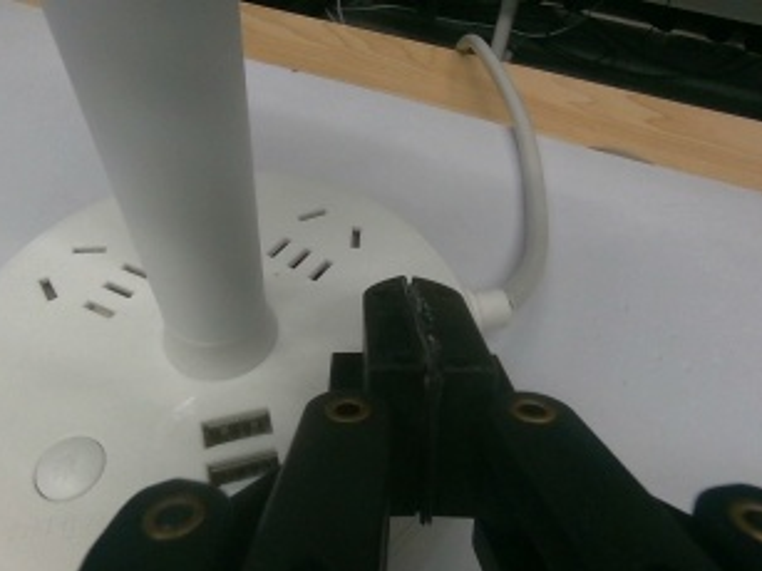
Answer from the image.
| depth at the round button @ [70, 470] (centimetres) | 10 |
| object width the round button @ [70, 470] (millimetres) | 12 |
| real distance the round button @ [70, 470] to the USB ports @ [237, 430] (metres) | 0.03 |
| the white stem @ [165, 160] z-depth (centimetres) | 7 |
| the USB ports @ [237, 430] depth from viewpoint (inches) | 4 |
